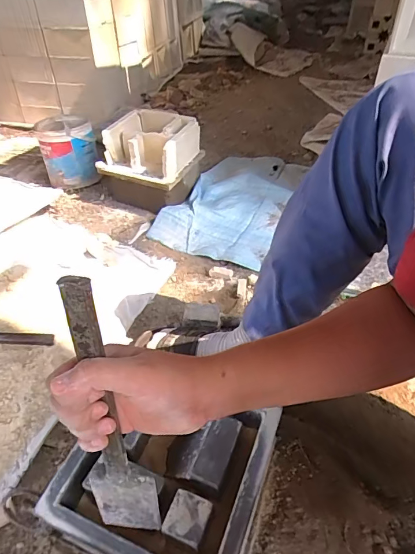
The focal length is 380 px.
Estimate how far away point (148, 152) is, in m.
1.079
